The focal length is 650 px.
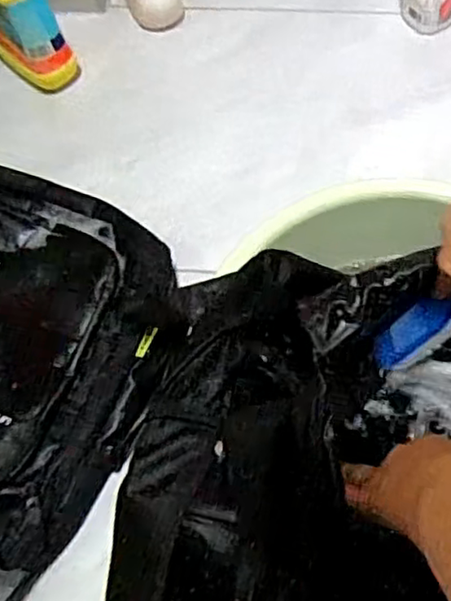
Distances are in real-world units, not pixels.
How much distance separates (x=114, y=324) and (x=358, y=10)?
57.1 cm

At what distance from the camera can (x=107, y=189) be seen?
0.815 metres

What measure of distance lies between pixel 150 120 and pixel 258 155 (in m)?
0.152

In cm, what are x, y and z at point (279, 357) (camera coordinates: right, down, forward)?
(4.3, 4.2, 49.9)

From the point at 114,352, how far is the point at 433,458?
0.348m

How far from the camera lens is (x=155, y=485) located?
47.3cm

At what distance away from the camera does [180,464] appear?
0.473 meters

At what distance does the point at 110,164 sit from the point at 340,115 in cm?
30.1

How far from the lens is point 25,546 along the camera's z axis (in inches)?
23.94

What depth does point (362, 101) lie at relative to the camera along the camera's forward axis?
32.69 inches

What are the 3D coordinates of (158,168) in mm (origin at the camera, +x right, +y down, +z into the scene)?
(-80, -166, 827)

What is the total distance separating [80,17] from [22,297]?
47.8cm

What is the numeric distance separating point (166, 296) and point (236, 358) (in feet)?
0.608

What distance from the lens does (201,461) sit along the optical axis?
47.2cm

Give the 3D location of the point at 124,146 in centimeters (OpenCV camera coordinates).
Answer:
(-12.5, -19.7, 84.5)

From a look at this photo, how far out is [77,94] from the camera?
0.884 m

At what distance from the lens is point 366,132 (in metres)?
0.810

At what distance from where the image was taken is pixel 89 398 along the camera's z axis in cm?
64.6
